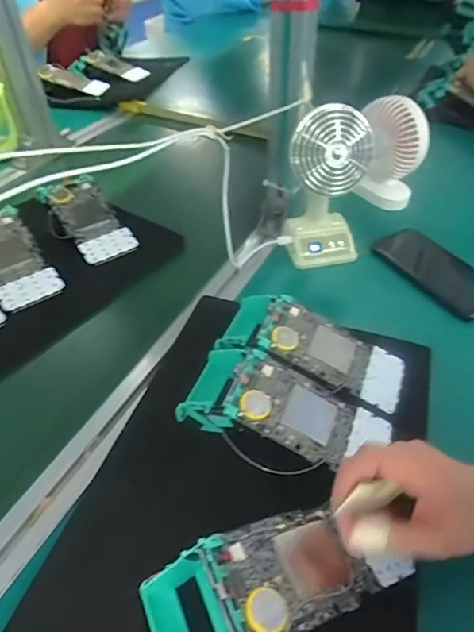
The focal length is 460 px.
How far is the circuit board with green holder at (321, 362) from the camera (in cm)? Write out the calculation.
Edge pixels: (235, 316), (402, 380)
True size ≈ 16.8 cm
Apparent size = √((402 − 235)² + (380 − 316)²) = 179 px
Distance = focal length × true size / apparent size = 460 × 16.8 / 179 = 43.2 cm
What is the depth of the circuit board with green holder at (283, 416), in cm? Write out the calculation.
Edge pixels: (197, 379), (390, 438)
True size ≈ 16.4 cm
Apparent size = √((390 − 197)² + (438 − 379)²) = 202 px
Distance = focal length × true size / apparent size = 460 × 16.4 / 202 = 37.3 cm
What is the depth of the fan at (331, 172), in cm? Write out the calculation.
Edge pixels: (334, 102), (321, 267)
True size ≈ 19.2 cm
Apparent size = √((334 − 321)² + (267 − 102)²) = 166 px
Distance = focal length × true size / apparent size = 460 × 19.2 / 166 = 53.2 cm
